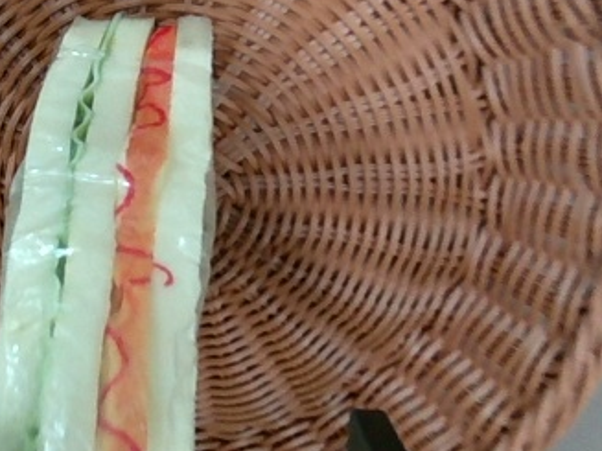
<question>For the spot at (50,389) and the spot at (365,151), which is farther from the camera? Tell me briefly.</question>
<answer>The spot at (365,151) is farther.</answer>
<question>Where along the depth axis is the spot at (328,332), counting from the camera in millimeters? Tell me briefly.</question>
<answer>The spot at (328,332) sits about 275mm away.</answer>
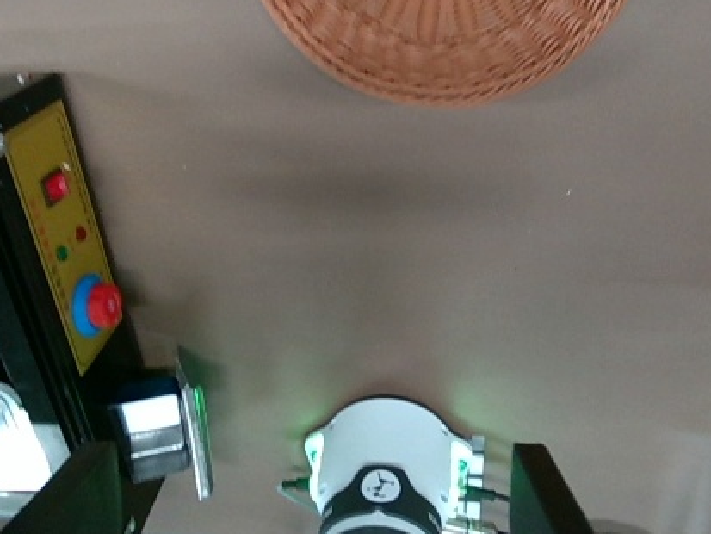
<question>For the spot at (546,421) and the spot at (365,517), which is farther from the camera? Tell me briefly.</question>
<answer>The spot at (546,421) is farther.</answer>
<question>Where along the depth axis is the spot at (105,286), counting from the camera in millimeters? Tell me briefly.</question>
<answer>The spot at (105,286) sits about 628mm away.</answer>
